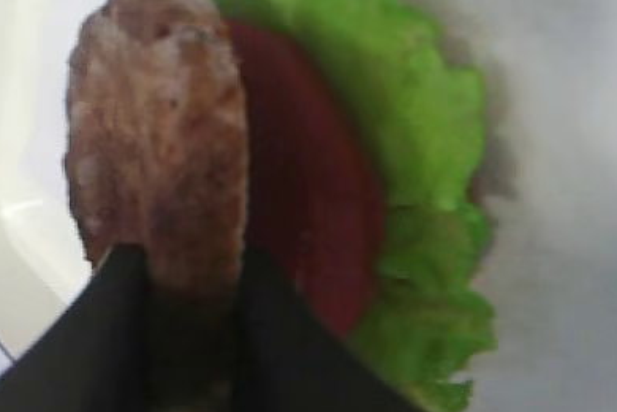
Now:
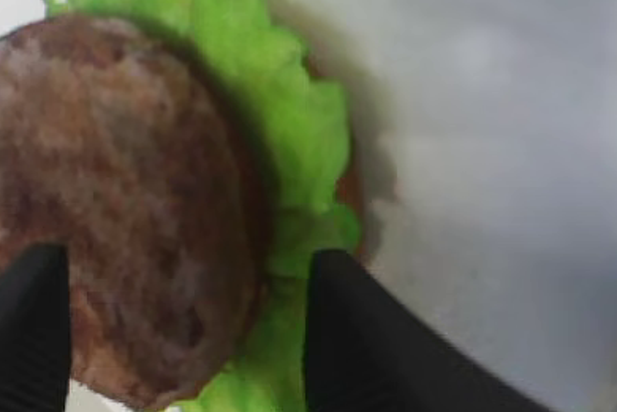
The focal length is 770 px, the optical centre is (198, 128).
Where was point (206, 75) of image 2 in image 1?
[314, 60]
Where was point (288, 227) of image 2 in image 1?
[404, 225]
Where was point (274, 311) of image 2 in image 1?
[382, 314]
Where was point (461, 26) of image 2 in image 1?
[610, 11]
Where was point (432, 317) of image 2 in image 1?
[554, 326]
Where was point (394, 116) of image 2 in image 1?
[522, 109]
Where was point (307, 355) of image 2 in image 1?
on the gripper
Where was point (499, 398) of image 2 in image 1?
on the gripper
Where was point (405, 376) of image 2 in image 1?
on the gripper
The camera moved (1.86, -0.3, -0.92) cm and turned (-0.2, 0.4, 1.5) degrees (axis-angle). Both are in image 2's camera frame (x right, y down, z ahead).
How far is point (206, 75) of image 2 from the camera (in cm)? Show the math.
In image 1: (314, 60)
Lens distortion: small
Without the rotation = (314, 60) rotated by (0.2, -0.4, -1.5) degrees = (307, 54)
Parallax in x = 307 - 206 = 101 px
Pixels from centre = 307 - 198 = 109 px
Depth = (focal length · move right - pixels from centre · move ahead) / parallax = (770 · 1.86 - 109 · (-0.92)) / 101 = (1432.2 - (-100.28)) / 101 = 1532.48 / 101 = 15.2 cm
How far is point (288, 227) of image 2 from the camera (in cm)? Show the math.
In image 1: (404, 225)
Lens distortion: small
Without the rotation = (404, 225) rotated by (0.2, -0.4, -1.5) degrees = (401, 217)
Parallax in x = 401 - 288 = 113 px
Pixels from centre = 401 - 198 = 203 px
Depth = (focal length · move right - pixels from centre · move ahead) / parallax = (770 · 1.86 - 203 · (-0.92)) / 113 = (1432.2 - (-186.76)) / 113 = 1618.96 / 113 = 14.3 cm
